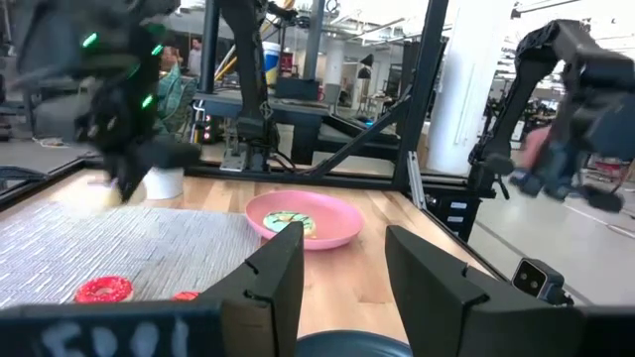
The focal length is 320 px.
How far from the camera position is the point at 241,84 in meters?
0.644

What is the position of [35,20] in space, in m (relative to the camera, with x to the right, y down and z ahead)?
(-0.227, -0.129, 0.254)

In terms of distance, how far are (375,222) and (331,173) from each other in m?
0.295

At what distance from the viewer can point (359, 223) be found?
518 millimetres

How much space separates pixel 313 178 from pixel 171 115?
0.343 meters

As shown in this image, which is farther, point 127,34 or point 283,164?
point 283,164

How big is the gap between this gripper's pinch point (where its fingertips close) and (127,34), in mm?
329

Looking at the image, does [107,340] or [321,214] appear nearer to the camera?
[107,340]

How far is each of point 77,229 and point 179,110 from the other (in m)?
0.273

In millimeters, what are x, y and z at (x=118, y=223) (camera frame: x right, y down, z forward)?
(-286, 59, 452)

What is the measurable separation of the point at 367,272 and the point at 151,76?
35.3 centimetres

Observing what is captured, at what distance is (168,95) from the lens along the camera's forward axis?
23.72 inches

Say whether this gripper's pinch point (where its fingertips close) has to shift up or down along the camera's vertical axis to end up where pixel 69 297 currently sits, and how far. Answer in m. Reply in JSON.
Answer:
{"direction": "down", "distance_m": 0.097}

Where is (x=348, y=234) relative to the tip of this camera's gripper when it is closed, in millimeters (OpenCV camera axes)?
(35, 64, 400)

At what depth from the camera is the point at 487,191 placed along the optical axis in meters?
0.955

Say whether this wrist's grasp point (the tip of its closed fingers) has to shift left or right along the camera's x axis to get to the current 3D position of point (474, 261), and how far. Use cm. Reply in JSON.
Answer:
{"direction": "right", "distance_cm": 23.3}

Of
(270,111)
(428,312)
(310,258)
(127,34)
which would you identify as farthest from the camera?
(270,111)

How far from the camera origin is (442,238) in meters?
0.575

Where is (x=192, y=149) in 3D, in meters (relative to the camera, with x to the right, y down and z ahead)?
(-0.146, -0.037, 0.367)

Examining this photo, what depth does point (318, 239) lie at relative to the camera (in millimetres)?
500

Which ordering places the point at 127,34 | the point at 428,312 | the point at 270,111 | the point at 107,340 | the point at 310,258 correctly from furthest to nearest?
the point at 270,111 > the point at 310,258 > the point at 127,34 > the point at 428,312 > the point at 107,340

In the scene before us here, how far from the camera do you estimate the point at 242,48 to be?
610 millimetres

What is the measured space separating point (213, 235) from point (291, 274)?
416mm

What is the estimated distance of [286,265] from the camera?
73mm

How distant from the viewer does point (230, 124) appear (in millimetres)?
728

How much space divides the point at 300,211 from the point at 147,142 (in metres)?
0.304
